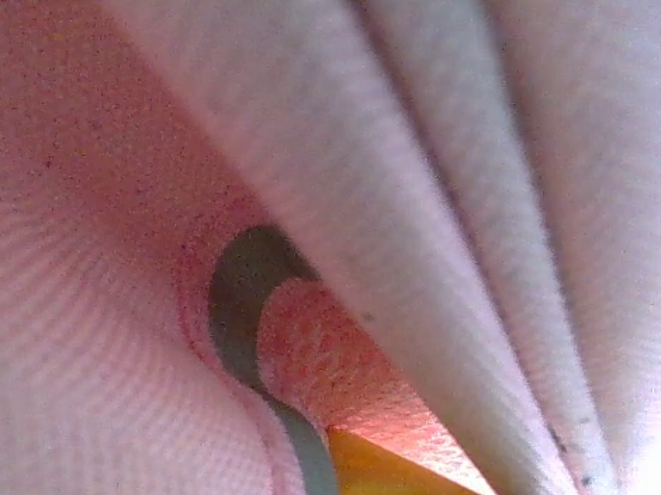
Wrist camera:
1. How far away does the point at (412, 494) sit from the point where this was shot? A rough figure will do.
7 centimeters
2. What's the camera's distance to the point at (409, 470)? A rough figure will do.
8 centimeters
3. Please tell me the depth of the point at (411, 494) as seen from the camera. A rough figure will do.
7 centimeters
